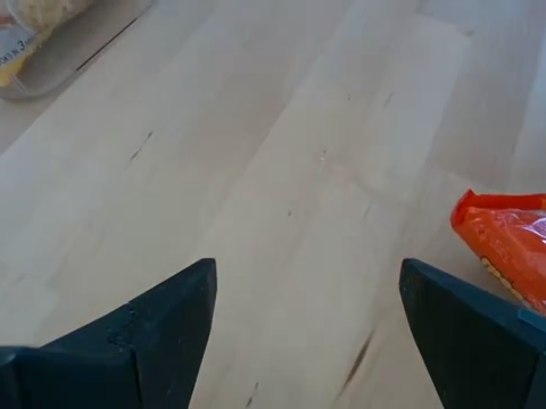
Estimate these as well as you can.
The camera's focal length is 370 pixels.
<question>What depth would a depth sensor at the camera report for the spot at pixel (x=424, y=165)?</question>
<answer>8.9 in</answer>
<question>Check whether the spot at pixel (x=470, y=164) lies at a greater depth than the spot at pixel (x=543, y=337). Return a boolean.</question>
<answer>true</answer>
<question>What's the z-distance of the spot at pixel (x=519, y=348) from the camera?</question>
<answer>2.4 in</answer>
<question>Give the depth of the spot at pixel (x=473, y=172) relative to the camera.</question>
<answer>8.8 in</answer>
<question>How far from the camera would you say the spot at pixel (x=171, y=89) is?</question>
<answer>10.0 in</answer>
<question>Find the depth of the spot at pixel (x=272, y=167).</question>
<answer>8.8 in</answer>
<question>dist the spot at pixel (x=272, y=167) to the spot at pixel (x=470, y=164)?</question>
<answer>4.8 in</answer>
